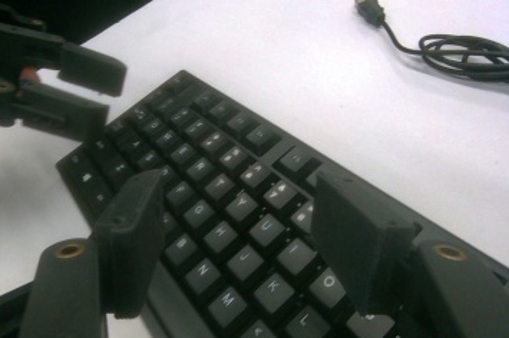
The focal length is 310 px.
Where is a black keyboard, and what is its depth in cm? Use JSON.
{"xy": [247, 290], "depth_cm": 14.1}
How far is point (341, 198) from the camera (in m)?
0.08
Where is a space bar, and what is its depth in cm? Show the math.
Position in the image: (182, 322)
Edge pixels: (160, 323), (189, 302)
Size in the image = √((189 - 160)² + (323 - 302)²) = 36 px
Real size ≈ 1.6 cm
Distance = focal length · real size / size in the image = 310 · 1.6 / 36 = 13.8 cm
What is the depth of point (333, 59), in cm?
25.0
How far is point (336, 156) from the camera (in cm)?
19.5
